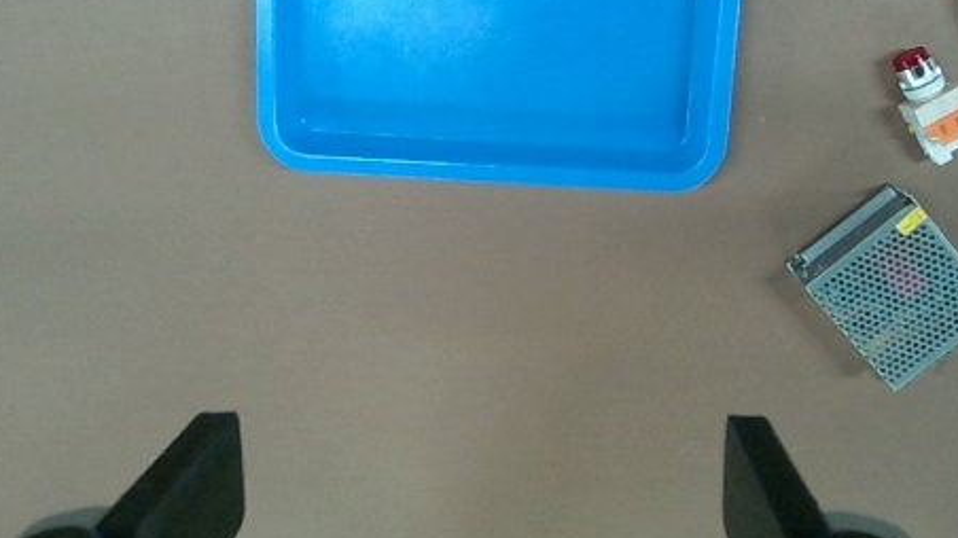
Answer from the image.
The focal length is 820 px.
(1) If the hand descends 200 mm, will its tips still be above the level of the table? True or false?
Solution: True
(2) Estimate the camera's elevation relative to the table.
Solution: 604 mm
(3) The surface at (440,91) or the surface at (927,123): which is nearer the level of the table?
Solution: The surface at (440,91)
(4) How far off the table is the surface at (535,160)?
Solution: 16 mm
